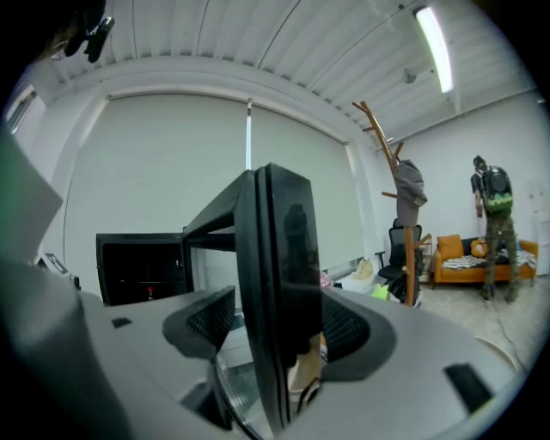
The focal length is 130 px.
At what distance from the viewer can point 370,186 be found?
176.8 cm

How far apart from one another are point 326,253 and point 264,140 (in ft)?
4.618

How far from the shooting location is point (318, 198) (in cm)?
144.5

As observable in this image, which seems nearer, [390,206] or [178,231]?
[178,231]

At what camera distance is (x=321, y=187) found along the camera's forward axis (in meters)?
1.502

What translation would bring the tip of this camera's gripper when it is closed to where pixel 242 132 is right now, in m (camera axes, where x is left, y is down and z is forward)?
(0.326, -0.941, 1.011)

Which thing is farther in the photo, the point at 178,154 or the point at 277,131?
the point at 277,131

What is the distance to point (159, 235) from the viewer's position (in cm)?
31.4

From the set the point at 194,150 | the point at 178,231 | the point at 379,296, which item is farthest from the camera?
the point at 379,296

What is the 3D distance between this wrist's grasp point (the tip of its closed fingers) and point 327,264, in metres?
1.481

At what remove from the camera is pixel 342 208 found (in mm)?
1640

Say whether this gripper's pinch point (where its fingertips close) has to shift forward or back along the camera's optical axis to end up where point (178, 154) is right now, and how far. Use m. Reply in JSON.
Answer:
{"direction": "forward", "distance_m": 0.724}

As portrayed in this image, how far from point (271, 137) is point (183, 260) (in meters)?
1.432

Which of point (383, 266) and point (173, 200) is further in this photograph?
point (383, 266)

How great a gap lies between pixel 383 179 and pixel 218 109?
3076 millimetres

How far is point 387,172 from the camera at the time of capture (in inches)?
83.59

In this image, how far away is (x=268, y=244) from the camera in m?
0.082

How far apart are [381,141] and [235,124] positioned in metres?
1.262

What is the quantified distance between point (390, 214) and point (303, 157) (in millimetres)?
2113

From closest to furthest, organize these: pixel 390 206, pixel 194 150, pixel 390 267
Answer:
pixel 194 150
pixel 390 267
pixel 390 206

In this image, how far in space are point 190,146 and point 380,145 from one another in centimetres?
342.9

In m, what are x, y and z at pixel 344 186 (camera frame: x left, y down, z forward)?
(-0.998, -0.514, 1.739)

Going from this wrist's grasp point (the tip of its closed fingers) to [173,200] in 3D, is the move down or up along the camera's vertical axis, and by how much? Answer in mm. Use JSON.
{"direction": "up", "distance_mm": 209}

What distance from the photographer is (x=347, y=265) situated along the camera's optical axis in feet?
6.030

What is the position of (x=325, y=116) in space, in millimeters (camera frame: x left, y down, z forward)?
(-731, -1573, 1544)

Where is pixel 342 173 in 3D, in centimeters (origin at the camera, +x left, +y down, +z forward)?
(-101.1, -74.5, 178.2)

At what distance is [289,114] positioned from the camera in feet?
4.593
